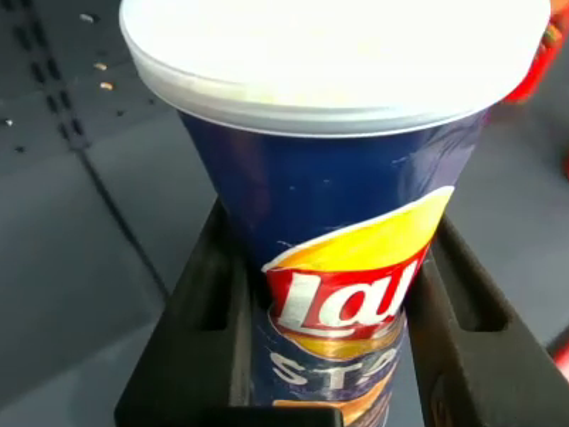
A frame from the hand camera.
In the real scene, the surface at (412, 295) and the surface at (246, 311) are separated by 3.5 centimeters, point to point.
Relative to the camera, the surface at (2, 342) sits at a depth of 25.7 centimeters.
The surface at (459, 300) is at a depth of 8.9 centimeters.
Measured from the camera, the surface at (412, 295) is 9.8 centimeters away.
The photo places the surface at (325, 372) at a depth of 10.8 centimeters.
